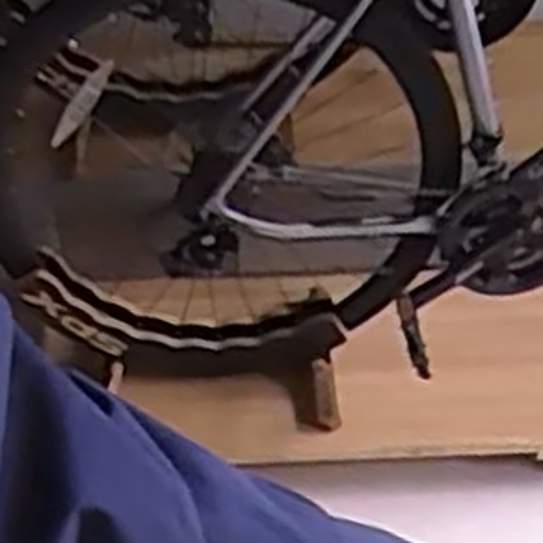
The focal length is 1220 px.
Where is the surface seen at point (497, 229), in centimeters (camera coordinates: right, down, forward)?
(30.4, -5.4, 169.1)

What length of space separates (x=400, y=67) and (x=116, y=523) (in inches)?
54.14

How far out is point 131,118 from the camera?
1.901 m

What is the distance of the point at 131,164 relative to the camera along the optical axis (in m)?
1.768

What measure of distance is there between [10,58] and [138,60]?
0.199 metres

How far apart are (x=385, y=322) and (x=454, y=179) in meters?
0.225

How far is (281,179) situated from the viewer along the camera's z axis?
1724mm

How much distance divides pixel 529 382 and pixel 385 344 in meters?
0.243

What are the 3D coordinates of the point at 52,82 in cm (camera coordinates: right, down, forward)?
(-33.4, -28.6, 189.1)

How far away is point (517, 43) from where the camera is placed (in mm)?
2383

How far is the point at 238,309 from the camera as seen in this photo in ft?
6.260

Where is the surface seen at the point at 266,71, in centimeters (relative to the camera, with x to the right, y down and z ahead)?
(-0.8, -29.5, 187.2)

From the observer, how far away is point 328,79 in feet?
6.509

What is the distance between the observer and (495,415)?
1824mm

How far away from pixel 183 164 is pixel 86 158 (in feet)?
0.521

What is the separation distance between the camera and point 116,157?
5.888 feet

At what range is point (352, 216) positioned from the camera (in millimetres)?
1700

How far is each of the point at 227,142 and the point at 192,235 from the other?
0.588 feet

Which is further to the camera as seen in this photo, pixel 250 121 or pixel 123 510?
pixel 250 121
